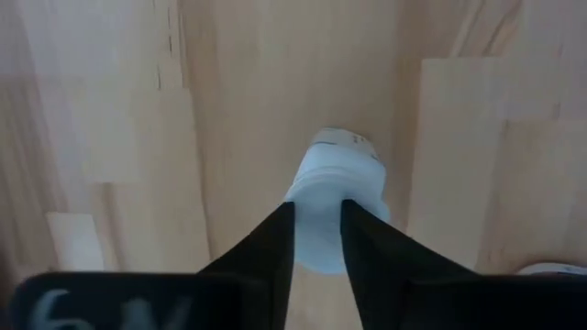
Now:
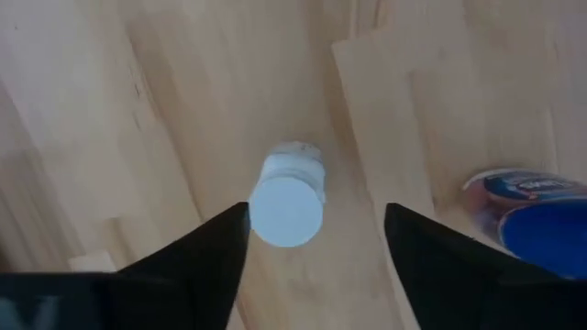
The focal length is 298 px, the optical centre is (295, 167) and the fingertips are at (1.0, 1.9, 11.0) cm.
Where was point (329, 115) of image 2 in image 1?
[393, 123]
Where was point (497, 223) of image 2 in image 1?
out of view
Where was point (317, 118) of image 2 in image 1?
[377, 121]
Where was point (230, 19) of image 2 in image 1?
out of view
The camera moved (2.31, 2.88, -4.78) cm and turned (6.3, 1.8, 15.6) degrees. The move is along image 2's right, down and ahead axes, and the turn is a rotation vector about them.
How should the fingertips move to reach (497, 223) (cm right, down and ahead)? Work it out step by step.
In image 1: out of view, so can't triangulate
Estimated depth ≈ 18.2 cm
Right of the camera ≈ 12.5 cm
Down from the camera ≈ 3.4 cm
From the fingertips = (right, down, depth) - fingertips = (12.5, 3.4, 18.2) - (1.0, 1.9, 11.0) = (11.5, 1.5, 7.2) cm
Between the fingers? no
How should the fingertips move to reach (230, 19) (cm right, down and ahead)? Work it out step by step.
In image 1: out of view, so can't triangulate
Estimated depth ≈ 21.1 cm
Right of the camera = (x - centre x) · depth / focal length = (230 - 295) · 21.1 / 298 = -4.6 cm
Down from the camera = (y - centre y) · depth / focal length = (19 - 167) · 21.1 / 298 = -10.5 cm
From the fingertips = (right, down, depth) - fingertips = (-4.6, -10.5, 21.1) - (1.0, 1.9, 11.0) = (-5.6, -12.4, 10.1) cm
Between the fingers? no
